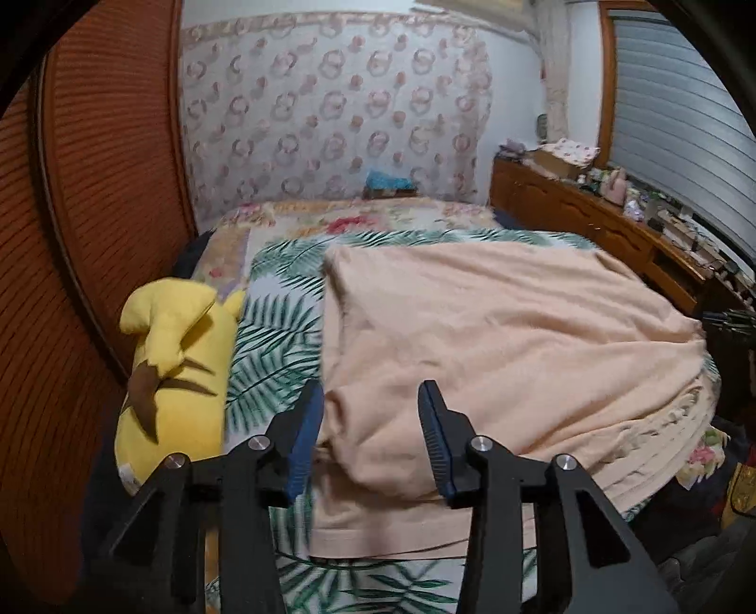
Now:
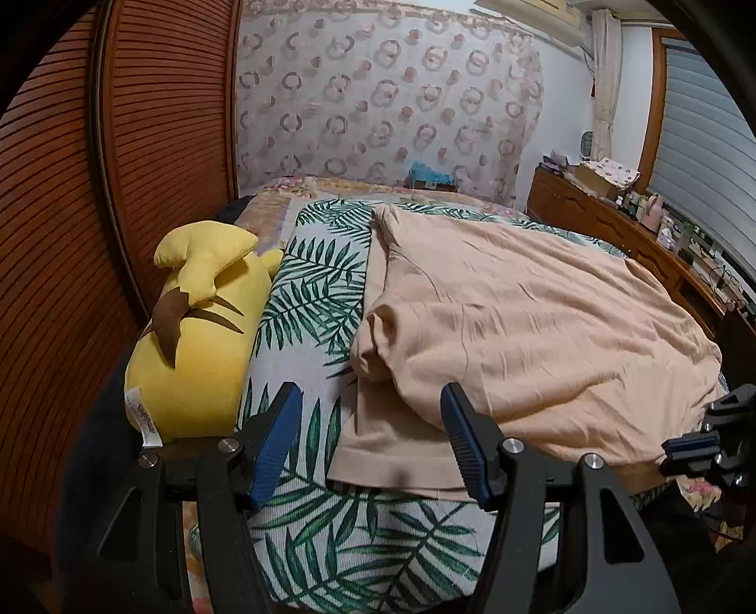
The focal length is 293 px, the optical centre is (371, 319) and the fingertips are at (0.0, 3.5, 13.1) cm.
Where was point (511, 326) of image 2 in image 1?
[474, 373]
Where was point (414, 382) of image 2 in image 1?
[370, 466]
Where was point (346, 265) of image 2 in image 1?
[301, 326]
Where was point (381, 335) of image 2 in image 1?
[332, 423]
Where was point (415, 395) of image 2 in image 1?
[372, 478]
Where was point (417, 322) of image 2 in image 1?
[366, 404]
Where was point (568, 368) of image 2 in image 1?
[541, 405]
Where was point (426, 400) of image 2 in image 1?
[384, 480]
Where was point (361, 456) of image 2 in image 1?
[334, 535]
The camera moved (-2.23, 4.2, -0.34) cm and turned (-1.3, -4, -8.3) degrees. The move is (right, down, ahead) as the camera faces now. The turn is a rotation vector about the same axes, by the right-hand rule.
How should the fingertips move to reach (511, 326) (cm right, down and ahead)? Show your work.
In image 1: (474, 373)
Lens distortion: small
With the camera's turn undone = (474, 373) rotated by (1.3, 4, 8.3) degrees = (488, 384)
Disparity in y = 384 − 326 = 58 px
Pixels from centre = 384 − 319 = 65 px
Depth = (focal length × move down − pixels from centre × move ahead) / disparity = (293 × 4.2 − 65 × (-0.34)) / 58 = (1230.6 − (-22.1)) / 58 = 1252.7 / 58 = 21.6 cm
Right of the camera ≈ 11.2 cm
Down from the camera ≈ 0.5 cm
Offset = (right, down, depth) − fingertips = (11.2, 0.5, 21.6) − (0.0, 3.5, 13.1) = (11.2, -3.0, 8.5) cm
Is that point where the fingertips would close? no
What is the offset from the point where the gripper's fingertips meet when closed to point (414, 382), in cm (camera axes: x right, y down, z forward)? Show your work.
In image 1: (370, 466)
Lens distortion: too large to triangulate
Depth ≈ 14.9 cm
Right of the camera = (x − centre x) × depth / focal length = (414 − 371) × 14.9 / 293 = 2.2 cm
Down from the camera = (y − centre y) × depth / focal length = (382 − 319) × 14.9 / 293 = 3.2 cm
Offset = (right, down, depth) − fingertips = (2.2, 3.2, 14.9) − (0.0, 3.5, 13.1) = (2.2, -0.3, 1.8) cm
Is that point where the fingertips would close? no
